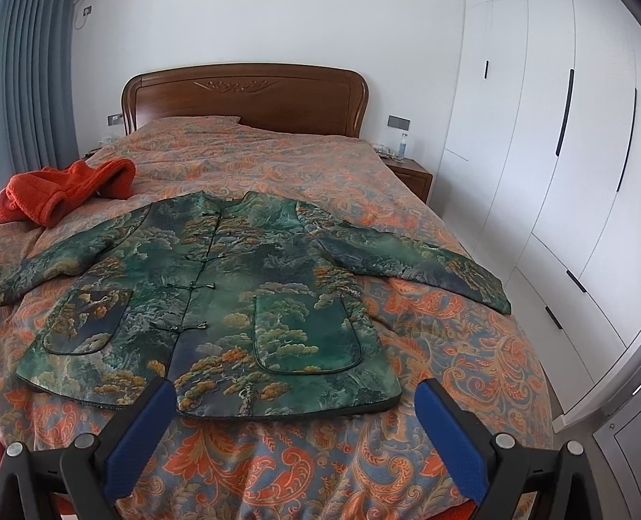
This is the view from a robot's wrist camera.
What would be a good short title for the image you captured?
Bedroom with Jacket Laid Out
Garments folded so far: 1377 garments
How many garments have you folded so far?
1377 garments
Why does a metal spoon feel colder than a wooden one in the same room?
Metal conducts heat away from the hand faster than wood does.
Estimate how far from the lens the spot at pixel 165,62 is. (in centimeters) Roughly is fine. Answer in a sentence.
The spot at pixel 165,62 sits 160 cm from the camera.
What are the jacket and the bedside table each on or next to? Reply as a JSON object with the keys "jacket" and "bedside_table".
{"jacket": "on the bed", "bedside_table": "next to the bed"}
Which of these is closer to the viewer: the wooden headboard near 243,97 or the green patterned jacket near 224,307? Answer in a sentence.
In the depth comparison of the wooden headboard near 243,97 and the green patterned jacket near 224,307, the closer one is the green patterned jacket.
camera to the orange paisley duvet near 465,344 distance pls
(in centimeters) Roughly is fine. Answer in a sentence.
From the lens, the orange paisley duvet near 465,344 is about 41 cm away.
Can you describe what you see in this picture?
A green patterned jacket is laid out flat on a bed with an orange paisley cover, in a bedroom with white wardrobes and a blue-grey curtain, and my two gripper jaws show at the bottom.
